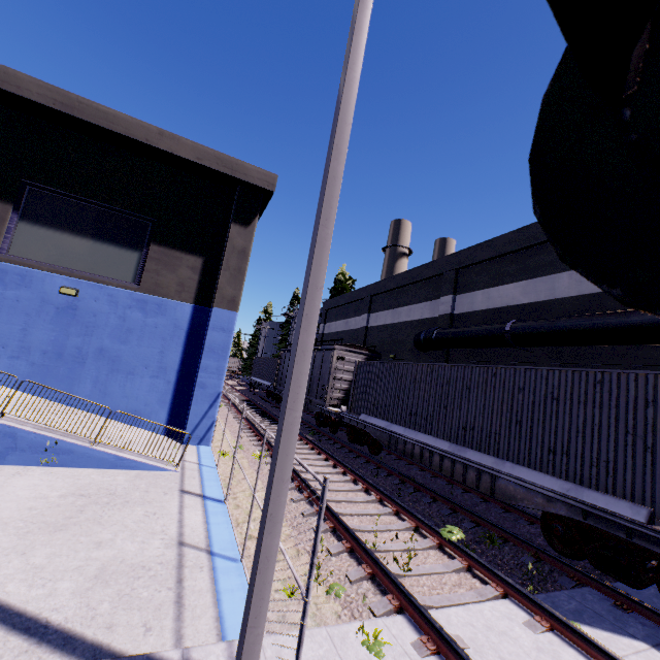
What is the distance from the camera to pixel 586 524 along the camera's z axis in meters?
6.47

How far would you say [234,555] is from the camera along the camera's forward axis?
5.48 metres

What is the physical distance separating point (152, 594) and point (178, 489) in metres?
3.69

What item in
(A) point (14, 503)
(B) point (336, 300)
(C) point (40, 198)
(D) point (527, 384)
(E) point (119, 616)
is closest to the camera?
(E) point (119, 616)

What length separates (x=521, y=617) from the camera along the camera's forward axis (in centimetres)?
494

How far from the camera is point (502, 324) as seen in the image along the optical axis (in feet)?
43.2

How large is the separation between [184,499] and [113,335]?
6.99 meters

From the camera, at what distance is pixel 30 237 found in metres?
10.8

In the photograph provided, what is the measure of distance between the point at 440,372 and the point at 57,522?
397 inches

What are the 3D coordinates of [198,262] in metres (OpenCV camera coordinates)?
(-5.08, -2.61, 12.76)

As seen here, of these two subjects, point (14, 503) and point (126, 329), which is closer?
point (14, 503)

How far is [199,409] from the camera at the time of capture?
11961mm

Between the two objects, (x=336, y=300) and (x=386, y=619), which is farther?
(x=336, y=300)

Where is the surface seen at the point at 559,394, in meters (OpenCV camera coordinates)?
(5.18, 1.46, 7.46)

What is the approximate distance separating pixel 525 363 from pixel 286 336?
4547cm

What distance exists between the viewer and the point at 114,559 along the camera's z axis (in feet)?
16.0

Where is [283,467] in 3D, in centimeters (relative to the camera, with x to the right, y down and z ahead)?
(-46, 134, 322)

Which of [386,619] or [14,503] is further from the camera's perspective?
[14,503]

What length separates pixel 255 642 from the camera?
3010 millimetres

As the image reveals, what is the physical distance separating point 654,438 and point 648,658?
3.21m

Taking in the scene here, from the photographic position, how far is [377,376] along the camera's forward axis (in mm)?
14367

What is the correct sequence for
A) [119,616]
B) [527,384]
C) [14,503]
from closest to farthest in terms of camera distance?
[119,616] → [14,503] → [527,384]

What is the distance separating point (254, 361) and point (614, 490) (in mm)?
37457
